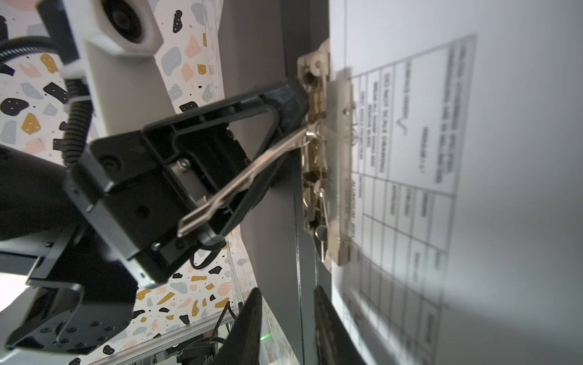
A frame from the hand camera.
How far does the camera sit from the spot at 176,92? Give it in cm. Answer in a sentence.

Along the camera's viewing axis, the spot at 176,92 is 49.4 cm out.

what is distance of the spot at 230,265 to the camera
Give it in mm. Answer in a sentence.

Measured from the camera, the spot at 230,265 is 643 mm away.

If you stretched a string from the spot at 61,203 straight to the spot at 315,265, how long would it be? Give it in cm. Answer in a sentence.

From the spot at 61,203 to the spot at 315,265 it is 15.7 cm.

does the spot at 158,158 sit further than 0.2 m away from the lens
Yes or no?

no

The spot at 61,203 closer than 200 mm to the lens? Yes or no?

yes

